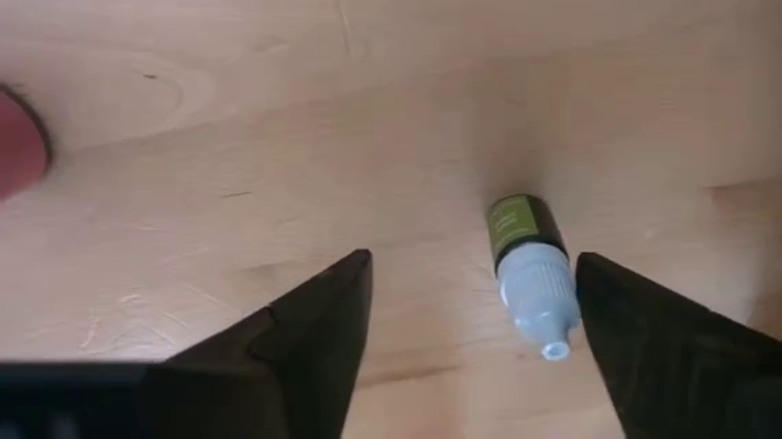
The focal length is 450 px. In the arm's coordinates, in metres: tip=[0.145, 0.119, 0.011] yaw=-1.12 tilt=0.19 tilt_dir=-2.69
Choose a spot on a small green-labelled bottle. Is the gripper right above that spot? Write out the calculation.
Small green-labelled bottle: at (528, 272)
Spot straight below the gripper: (477, 242)
Gap right in the image ≈ 0.009 m
Gap up in the image ≈ 0.005 m (measured in the arm's xy plane; from this camera angle, the point appears below the landing spot)
Image right, in the arm's axes = (cos(yaw), sin(yaw)) = (cos(-1.12), sin(-1.12)) = (0.436, -0.900)
Image up, in the arm's axes = (-sin(yaw), cos(yaw)) = (0.900, 0.436)
Move = gap right * image right + gap up * image up = 0.009 * (0.436, -0.900) + 0.005 * (0.900, 0.436) = (0.008, -0.006) m
Target = tip + move = (0.145, 0.119) + (0.008, -0.006) = (0.153, 0.113) m
Distance to move = sqrt(0.008^2 + (-0.006)^2) = 0.010 m
Lined up (within 0.02 m)? 0.010 < 0.02, so yes
